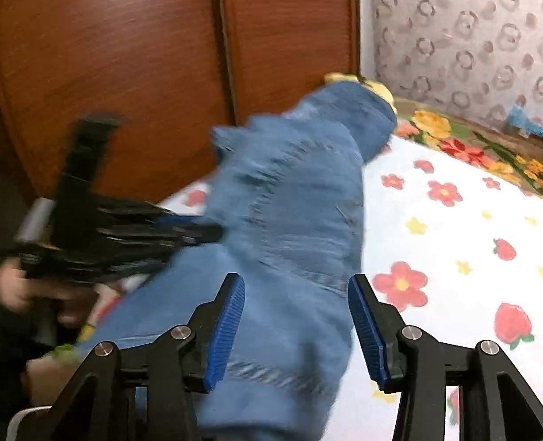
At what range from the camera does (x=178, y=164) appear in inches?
26.34

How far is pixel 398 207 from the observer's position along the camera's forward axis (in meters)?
0.364

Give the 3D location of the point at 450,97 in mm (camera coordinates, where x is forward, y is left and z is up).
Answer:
(1621, -1354, 947)

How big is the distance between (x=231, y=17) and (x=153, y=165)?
1.374ft

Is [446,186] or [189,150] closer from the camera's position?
[446,186]

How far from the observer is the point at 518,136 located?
131.9 cm

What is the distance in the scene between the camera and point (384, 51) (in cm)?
181.3

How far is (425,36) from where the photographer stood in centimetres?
147.3

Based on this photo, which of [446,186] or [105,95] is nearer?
[446,186]

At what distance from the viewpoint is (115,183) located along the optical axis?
56.6 centimetres

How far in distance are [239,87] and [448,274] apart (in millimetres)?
652

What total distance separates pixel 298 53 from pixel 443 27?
1.543 m

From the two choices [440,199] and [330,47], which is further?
[330,47]

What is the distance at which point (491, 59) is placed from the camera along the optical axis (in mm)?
1191

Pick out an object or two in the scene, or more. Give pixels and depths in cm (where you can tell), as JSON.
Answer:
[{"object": "brown wooden wardrobe", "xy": [120, 41], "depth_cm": 42.1}, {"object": "jeans", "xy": [298, 210]}]

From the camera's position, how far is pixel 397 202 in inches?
14.61

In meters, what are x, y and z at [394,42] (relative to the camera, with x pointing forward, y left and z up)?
(1.695, -0.953, 1.430)

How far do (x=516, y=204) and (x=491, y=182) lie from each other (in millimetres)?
65
